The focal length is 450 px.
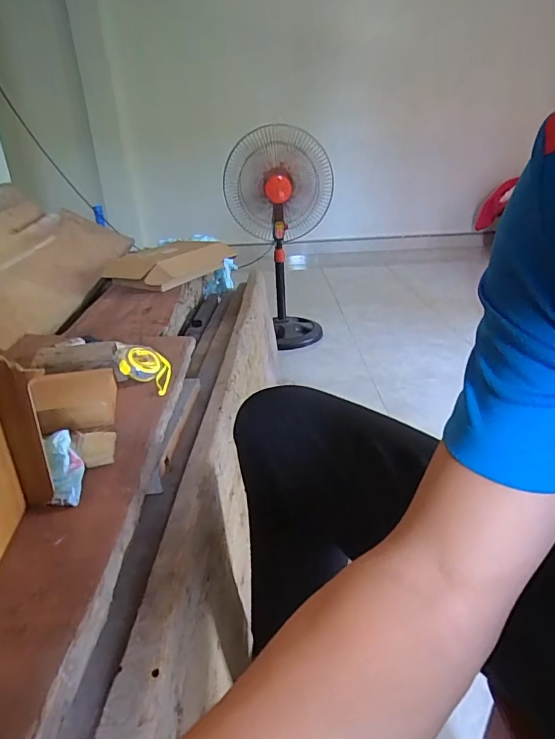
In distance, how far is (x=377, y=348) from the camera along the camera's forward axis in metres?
1.880

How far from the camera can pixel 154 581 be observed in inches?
18.47

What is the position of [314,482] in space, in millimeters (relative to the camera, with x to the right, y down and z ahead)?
(44, 136, 543)

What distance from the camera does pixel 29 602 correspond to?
0.378m

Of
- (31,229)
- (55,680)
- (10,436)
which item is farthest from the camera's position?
(31,229)

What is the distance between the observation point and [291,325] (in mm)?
2053

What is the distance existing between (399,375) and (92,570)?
1.427 meters

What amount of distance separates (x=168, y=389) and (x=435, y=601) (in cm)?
54.0

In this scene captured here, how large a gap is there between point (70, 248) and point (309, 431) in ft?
3.761

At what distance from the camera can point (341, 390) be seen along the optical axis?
1.669 metres

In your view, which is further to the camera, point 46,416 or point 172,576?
point 46,416

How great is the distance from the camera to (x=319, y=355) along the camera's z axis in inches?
73.44

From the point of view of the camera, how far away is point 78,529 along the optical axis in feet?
1.479

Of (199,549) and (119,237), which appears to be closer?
(199,549)

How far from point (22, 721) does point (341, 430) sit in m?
0.378

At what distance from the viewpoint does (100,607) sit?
1.246ft

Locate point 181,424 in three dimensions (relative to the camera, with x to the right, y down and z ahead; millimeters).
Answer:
(-159, 90, 738)

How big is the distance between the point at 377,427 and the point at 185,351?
45.3 centimetres

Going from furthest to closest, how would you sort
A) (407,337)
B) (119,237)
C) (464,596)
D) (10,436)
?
(407,337), (119,237), (10,436), (464,596)

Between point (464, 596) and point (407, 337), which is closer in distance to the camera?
point (464, 596)

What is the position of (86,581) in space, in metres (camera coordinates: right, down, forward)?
(-0.170, 0.189, 0.399)

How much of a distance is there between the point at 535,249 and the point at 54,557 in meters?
0.459

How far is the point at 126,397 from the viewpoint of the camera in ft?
2.249
